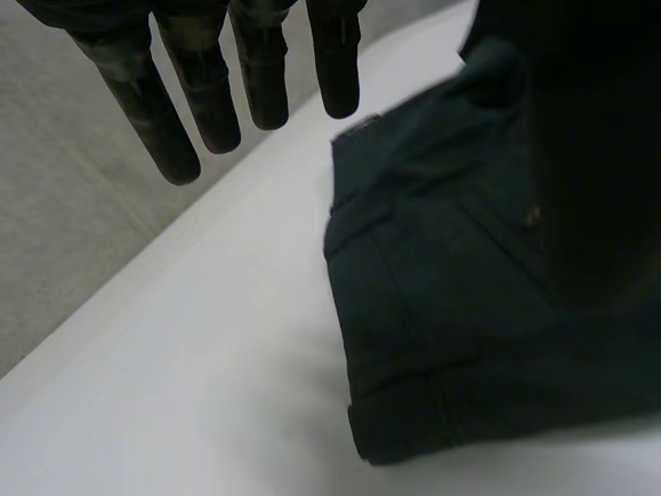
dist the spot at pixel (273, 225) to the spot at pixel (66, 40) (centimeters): 42.4
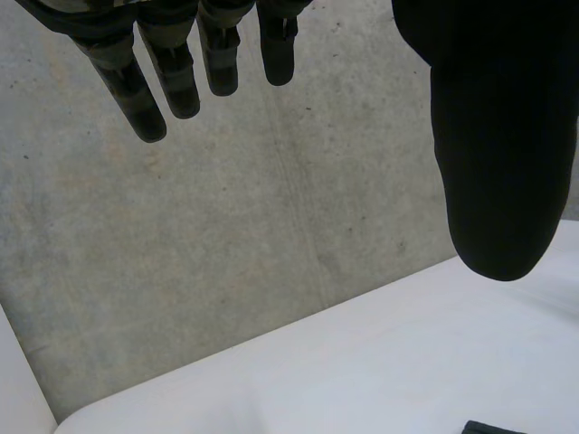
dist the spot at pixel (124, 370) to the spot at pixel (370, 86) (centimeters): 76.7
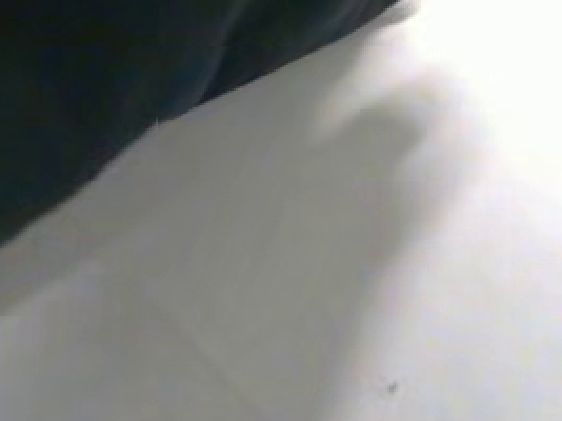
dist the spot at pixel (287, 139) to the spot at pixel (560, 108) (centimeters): 9.4
